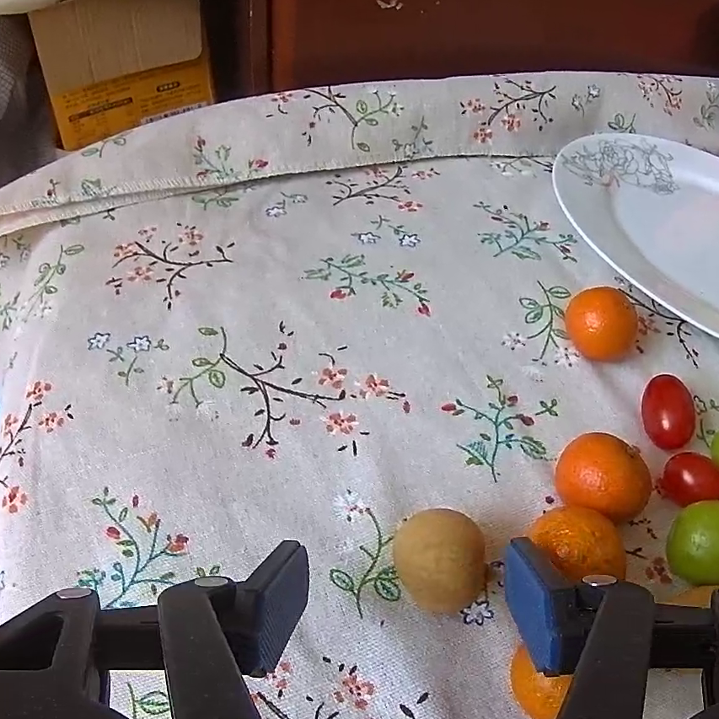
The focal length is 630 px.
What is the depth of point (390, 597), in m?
0.180
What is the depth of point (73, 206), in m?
0.265
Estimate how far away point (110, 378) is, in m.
0.216
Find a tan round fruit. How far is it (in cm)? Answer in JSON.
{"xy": [441, 560], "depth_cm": 16.7}
